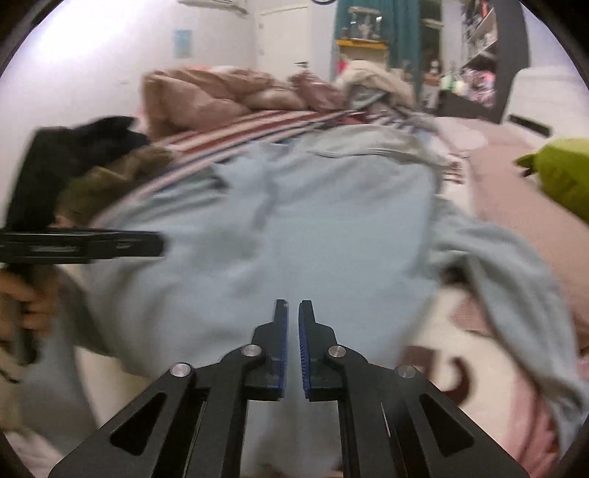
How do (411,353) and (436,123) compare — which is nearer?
(411,353)

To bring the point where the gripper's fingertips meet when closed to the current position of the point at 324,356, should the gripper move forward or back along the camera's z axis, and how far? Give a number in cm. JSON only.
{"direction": "back", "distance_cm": 5.3}

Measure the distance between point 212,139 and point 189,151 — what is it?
108mm

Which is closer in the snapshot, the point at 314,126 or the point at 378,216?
the point at 378,216

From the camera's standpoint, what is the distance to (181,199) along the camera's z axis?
0.290 metres

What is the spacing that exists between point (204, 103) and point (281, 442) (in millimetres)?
920

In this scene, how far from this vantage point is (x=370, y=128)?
301mm

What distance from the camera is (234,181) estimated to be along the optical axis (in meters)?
0.284

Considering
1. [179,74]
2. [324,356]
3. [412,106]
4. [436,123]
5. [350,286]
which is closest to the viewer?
[324,356]

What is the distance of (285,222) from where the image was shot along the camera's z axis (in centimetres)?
24.4

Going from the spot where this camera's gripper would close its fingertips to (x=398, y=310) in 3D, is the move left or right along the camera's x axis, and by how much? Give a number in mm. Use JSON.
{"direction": "right", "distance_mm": 78}

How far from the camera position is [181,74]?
583mm

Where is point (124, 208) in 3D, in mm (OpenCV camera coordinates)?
(-268, -66, 293)

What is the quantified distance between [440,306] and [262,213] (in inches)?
8.21

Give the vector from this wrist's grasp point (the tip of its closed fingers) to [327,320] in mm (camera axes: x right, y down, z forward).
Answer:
(25, 14, 24)

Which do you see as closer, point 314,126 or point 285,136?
point 285,136

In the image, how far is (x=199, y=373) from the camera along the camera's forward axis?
69mm

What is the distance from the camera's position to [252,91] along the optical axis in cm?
90.1

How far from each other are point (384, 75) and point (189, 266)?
6.569ft

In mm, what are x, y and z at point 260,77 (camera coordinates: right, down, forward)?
(-151, -874, 898)

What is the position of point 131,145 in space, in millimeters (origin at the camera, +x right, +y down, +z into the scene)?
(-303, -199, 321)

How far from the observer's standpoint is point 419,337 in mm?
145

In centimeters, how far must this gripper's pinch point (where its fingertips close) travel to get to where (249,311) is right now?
4.8

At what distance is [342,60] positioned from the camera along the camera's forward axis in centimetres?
208.7

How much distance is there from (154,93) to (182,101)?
11.4 centimetres

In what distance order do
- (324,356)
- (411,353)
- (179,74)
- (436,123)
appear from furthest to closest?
1. (436,123)
2. (179,74)
3. (411,353)
4. (324,356)

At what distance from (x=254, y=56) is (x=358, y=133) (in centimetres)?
383.5
